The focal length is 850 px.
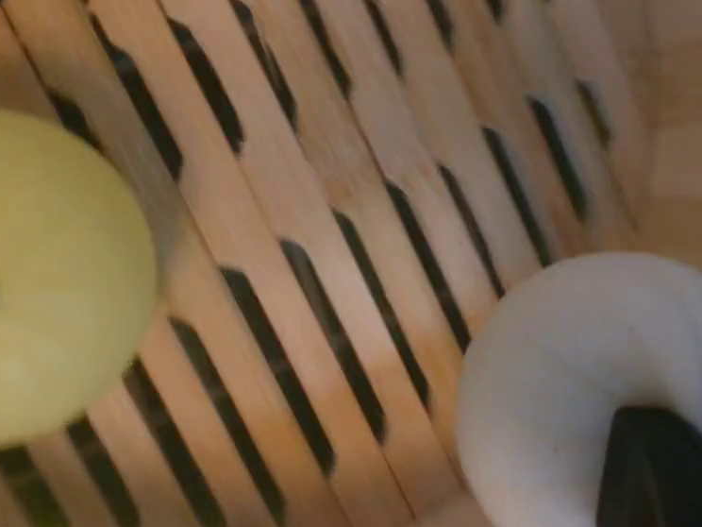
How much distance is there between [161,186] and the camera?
18.7cm

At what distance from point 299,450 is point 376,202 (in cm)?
6.2

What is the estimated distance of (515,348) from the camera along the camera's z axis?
0.399ft

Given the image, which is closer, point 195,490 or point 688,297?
point 688,297

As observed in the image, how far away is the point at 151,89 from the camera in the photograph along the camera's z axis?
0.187 meters

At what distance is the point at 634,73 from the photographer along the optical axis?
0.222 metres

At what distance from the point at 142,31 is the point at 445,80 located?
7.3 centimetres

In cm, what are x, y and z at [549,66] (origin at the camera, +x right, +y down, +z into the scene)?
(5.1, -5.1, 22.0)

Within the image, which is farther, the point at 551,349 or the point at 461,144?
the point at 461,144

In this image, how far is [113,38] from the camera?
183 millimetres

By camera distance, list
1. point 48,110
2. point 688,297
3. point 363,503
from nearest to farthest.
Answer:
point 688,297
point 48,110
point 363,503

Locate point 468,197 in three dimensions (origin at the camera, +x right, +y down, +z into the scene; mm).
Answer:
(30, -17, 215)

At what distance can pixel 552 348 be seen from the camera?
117mm

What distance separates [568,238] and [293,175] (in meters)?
0.075

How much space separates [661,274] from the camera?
0.119 m

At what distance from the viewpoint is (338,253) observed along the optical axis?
0.668ft

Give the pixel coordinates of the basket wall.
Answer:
[681, 98]

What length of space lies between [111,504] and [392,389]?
7.0 centimetres
